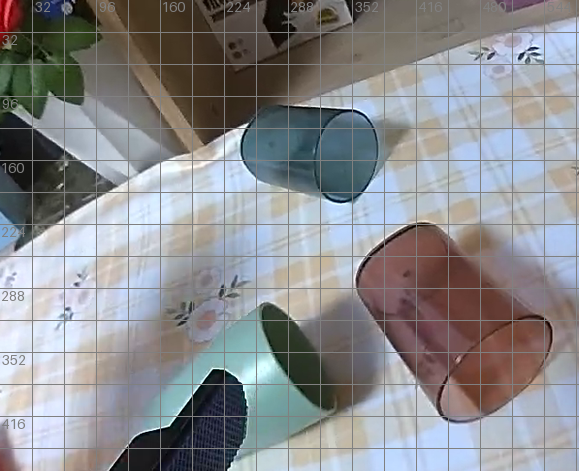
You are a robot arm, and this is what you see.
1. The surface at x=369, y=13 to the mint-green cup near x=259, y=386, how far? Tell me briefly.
That's roughly 540 millimetres.
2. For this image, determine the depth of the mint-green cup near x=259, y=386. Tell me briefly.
266 millimetres.
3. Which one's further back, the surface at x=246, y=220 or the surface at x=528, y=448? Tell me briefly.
The surface at x=246, y=220 lies farther out.
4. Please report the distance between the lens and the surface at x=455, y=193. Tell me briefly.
It's roughly 367 millimetres from the lens.
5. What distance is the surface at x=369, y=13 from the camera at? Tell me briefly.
Estimated at 652 millimetres.
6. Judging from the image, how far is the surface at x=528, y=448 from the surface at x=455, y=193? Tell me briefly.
They're about 191 millimetres apart.
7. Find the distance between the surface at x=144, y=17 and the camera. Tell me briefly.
About 476 millimetres from the camera.
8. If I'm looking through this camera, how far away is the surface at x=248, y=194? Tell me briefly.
473 millimetres from the camera.
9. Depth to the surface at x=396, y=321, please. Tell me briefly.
Depth: 265 millimetres.
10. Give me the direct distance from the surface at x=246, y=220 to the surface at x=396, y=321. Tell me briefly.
The distance is about 215 millimetres.
